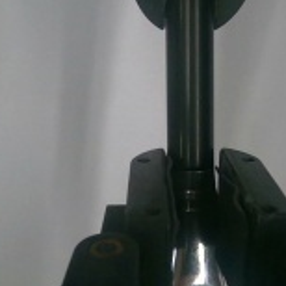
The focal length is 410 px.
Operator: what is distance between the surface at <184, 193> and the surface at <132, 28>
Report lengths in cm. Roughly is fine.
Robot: 11 cm
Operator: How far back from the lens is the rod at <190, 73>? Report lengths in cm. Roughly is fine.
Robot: 9 cm
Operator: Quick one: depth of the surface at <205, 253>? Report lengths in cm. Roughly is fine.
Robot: 9 cm
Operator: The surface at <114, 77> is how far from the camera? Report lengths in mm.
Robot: 187 mm
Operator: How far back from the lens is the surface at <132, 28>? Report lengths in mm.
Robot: 182 mm
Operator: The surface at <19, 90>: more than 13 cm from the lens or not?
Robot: yes
